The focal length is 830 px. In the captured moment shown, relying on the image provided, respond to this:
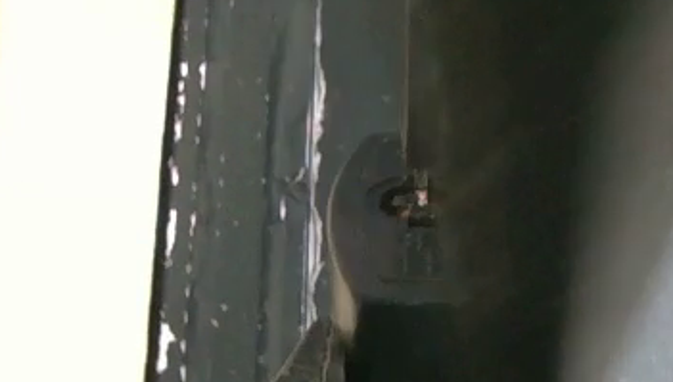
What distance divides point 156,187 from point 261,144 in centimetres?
4.9

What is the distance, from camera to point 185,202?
35.0 centimetres

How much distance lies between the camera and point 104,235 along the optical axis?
33.5 centimetres

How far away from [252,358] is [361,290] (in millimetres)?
243

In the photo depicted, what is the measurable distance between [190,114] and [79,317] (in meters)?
0.093

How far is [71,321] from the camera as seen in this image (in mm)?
322

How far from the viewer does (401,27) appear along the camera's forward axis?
420 mm

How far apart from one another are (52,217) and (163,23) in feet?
0.314

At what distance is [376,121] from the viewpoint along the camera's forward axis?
1.316 feet

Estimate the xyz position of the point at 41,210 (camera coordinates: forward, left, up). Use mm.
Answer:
(326, 107, -7)

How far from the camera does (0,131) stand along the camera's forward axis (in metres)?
0.326

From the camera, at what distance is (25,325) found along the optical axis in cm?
31.5

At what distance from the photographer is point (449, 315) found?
0.367 ft

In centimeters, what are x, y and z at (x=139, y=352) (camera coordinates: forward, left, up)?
(33.1, 7.4, -6.2)

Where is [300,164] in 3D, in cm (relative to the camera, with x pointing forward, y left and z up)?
(37.7, 1.4, 1.2)

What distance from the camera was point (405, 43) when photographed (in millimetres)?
419
